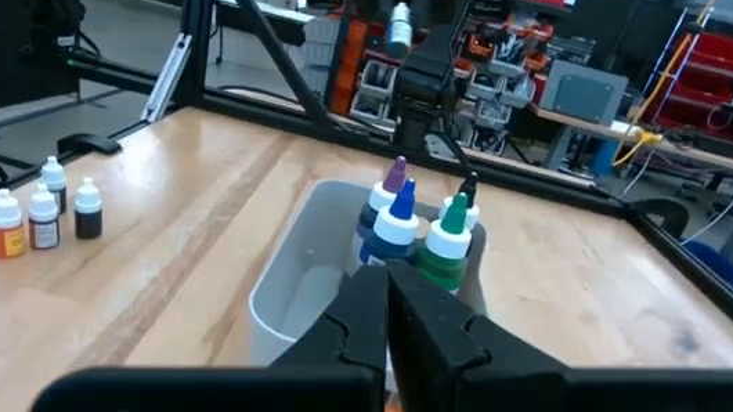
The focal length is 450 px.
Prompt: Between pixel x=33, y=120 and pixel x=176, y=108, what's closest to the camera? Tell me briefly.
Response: pixel x=176, y=108

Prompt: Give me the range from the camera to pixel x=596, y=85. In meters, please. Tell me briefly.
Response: Somewhere near 2.12 m.

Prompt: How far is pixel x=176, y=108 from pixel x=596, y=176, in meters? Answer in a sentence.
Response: My estimate is 3.65 m.

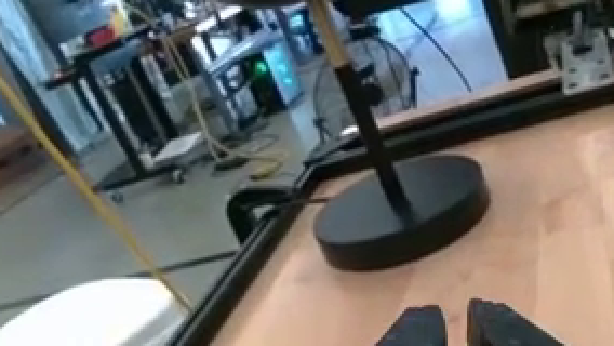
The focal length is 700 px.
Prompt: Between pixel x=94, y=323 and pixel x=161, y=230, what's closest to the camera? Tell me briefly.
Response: pixel x=94, y=323

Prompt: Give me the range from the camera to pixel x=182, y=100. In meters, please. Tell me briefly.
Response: Somewhere near 5.05 m.

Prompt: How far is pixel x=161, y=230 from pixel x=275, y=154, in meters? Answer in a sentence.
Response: My estimate is 0.76 m.

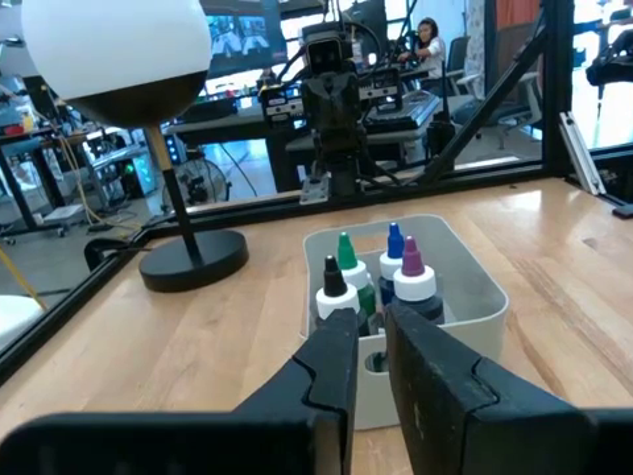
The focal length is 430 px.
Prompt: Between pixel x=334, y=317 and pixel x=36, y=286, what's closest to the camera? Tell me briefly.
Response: pixel x=334, y=317

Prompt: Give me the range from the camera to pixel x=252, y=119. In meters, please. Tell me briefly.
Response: Somewhere near 1.23 m.

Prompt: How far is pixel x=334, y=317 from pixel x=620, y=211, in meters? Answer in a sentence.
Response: My estimate is 0.60 m.

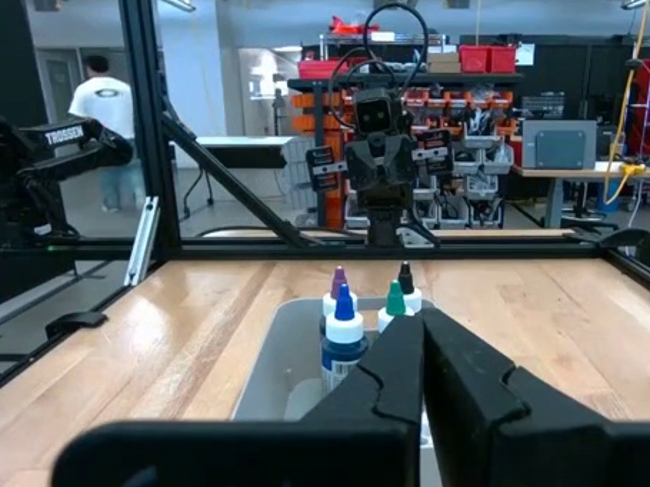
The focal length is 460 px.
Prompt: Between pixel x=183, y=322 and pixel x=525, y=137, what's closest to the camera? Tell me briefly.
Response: pixel x=183, y=322

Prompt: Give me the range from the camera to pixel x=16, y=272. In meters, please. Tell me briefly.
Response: Somewhere near 2.78 m.

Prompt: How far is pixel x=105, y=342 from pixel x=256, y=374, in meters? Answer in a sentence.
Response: My estimate is 0.27 m.

